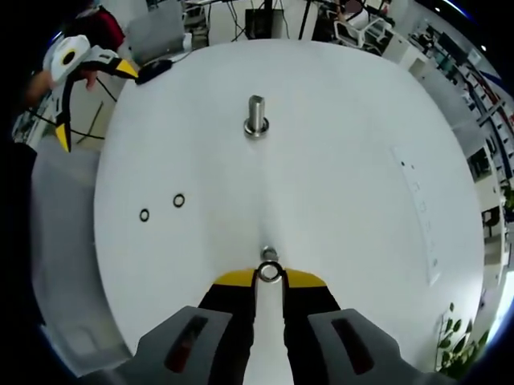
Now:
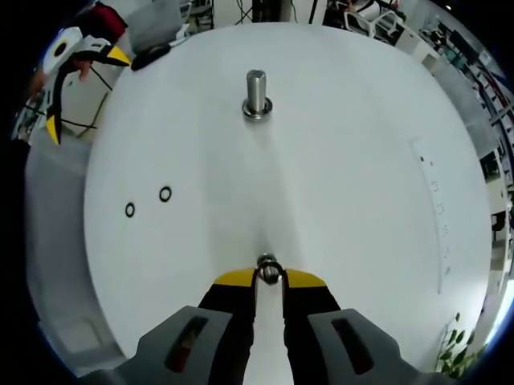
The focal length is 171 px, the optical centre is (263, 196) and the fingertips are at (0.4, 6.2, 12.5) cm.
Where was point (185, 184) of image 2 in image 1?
[192, 192]
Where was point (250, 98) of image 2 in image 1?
[251, 118]
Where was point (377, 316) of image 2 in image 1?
[374, 313]
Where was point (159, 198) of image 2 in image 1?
[173, 204]
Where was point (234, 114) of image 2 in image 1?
[235, 131]
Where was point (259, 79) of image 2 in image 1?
[259, 104]
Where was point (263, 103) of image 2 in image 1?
[262, 122]
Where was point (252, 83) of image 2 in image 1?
[253, 107]
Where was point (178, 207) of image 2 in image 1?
[187, 213]
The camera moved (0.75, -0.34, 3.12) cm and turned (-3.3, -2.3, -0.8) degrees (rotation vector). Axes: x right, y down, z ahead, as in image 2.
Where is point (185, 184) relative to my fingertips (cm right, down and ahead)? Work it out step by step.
Same point in image 1: (192, 192)
Lens distortion: too large to triangulate
Estimated depth ~ 17.6 cm
Right of the camera ~ -8.7 cm
Down from the camera ~ -1.4 cm
Offset = (right, down, depth) - fingertips = (-8.7, -1.4, 17.6) - (0.4, 6.2, 12.5) = (-9.1, -7.6, 5.1) cm
Between the fingers? no
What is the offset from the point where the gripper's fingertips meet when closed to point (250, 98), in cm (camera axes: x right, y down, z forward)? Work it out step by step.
Same point in image 1: (251, 118)
Lens distortion: too large to triangulate
Estimated depth ~ 16.3 cm
Right of the camera ~ -1.4 cm
Down from the camera ~ -10.7 cm
Offset = (right, down, depth) - fingertips = (-1.4, -10.7, 16.3) - (0.4, 6.2, 12.5) = (-1.8, -16.9, 3.8) cm
Between the fingers? no
